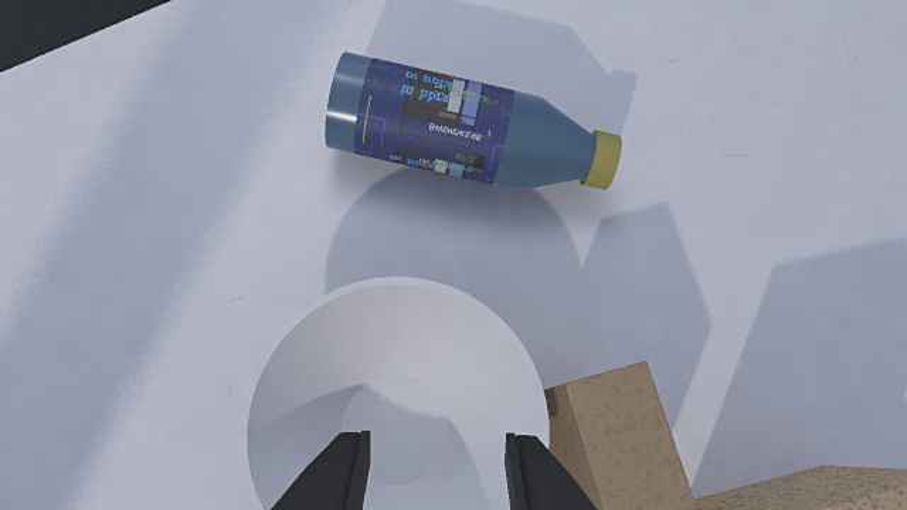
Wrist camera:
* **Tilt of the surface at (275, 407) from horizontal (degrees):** 54°
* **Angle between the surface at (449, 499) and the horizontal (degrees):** 52°
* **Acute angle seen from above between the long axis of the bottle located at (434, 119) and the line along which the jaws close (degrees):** 10°
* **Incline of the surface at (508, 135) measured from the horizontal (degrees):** 23°
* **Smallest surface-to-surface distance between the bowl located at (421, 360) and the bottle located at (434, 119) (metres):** 0.070m
